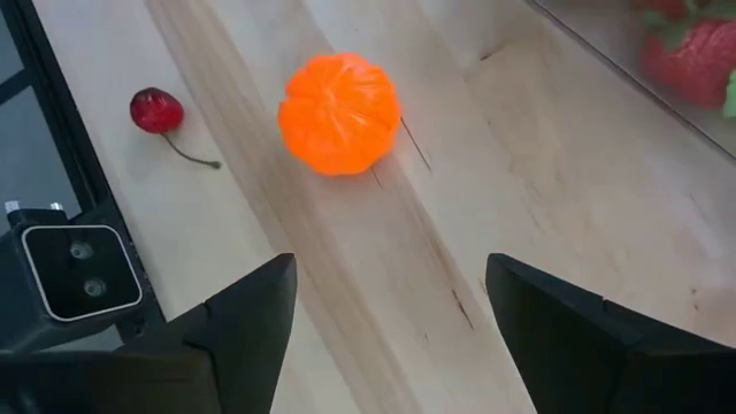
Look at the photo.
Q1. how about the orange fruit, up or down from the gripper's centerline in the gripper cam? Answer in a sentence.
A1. Going by the hand-eye camera, the hand must shift toward the orange fruit up.

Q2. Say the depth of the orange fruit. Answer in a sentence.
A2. The camera sees the orange fruit at a depth of 5.7 inches.

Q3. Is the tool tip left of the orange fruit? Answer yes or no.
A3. No.

